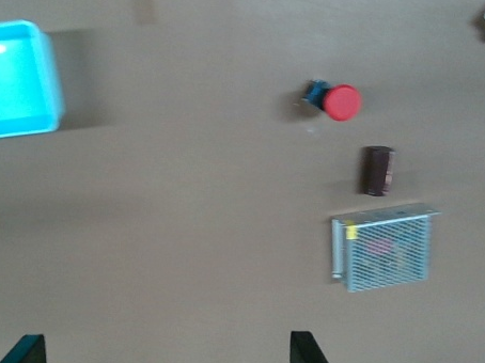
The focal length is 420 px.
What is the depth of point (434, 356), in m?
0.643
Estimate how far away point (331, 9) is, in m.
0.472
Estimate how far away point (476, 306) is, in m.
0.620
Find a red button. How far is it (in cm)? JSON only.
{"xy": [344, 98], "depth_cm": 42.9}
